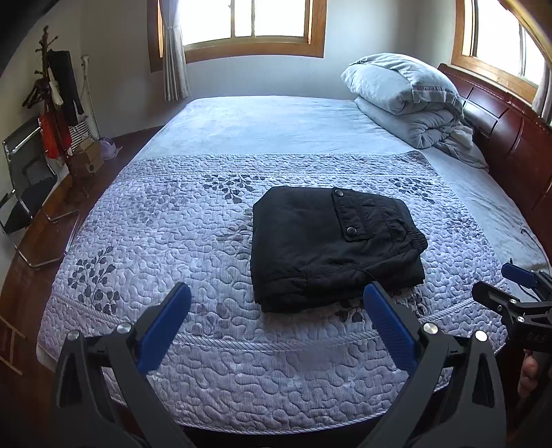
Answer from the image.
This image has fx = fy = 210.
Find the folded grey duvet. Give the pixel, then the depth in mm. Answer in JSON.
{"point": [404, 100], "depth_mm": 786}

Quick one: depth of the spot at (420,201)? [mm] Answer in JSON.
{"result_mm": 558}

